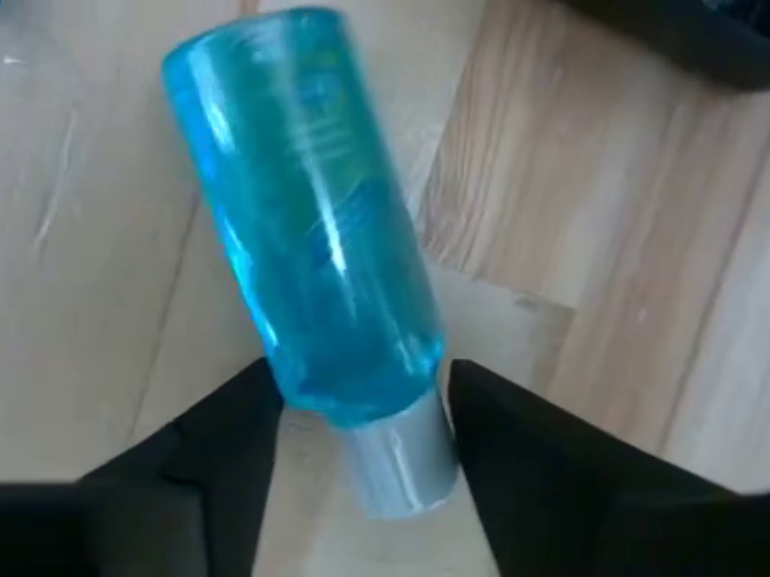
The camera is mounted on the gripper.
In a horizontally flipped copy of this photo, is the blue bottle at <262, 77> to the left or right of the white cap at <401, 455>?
right
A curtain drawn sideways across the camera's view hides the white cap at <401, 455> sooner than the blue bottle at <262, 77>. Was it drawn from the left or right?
right
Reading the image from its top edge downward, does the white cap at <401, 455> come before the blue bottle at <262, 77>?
no
